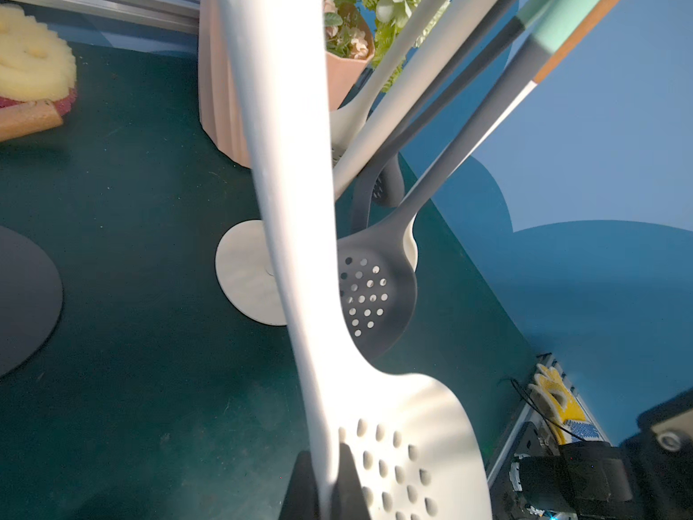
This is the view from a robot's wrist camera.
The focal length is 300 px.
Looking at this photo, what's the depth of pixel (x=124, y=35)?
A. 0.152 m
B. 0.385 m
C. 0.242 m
B. 0.385 m
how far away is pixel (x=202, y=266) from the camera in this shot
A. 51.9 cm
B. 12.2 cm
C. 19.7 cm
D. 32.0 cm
D. 32.0 cm
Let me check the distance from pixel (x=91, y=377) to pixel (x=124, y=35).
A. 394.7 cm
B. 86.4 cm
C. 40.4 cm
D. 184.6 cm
C. 40.4 cm
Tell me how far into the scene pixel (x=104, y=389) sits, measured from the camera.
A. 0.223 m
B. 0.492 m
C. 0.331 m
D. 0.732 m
A. 0.223 m
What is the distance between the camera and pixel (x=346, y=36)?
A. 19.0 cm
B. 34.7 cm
B. 34.7 cm
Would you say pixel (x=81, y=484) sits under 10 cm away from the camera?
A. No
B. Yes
A. No
